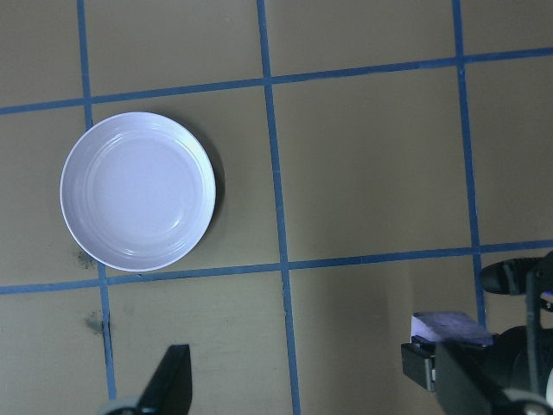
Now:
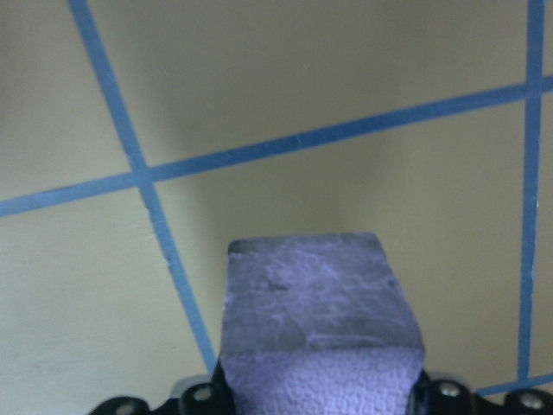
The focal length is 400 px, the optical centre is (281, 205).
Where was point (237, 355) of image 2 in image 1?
moved
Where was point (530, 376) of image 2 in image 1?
out of view
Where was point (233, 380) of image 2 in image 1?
on the gripper
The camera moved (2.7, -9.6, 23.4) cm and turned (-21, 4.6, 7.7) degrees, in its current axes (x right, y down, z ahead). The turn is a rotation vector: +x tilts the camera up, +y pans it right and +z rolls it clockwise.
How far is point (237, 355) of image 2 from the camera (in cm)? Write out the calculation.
Match in image 1: it moved, so can't triangulate
Estimated depth ~ 11.5 cm
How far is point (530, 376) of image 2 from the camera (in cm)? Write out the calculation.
Match in image 1: out of view, so can't triangulate
Estimated depth ~ 34.0 cm
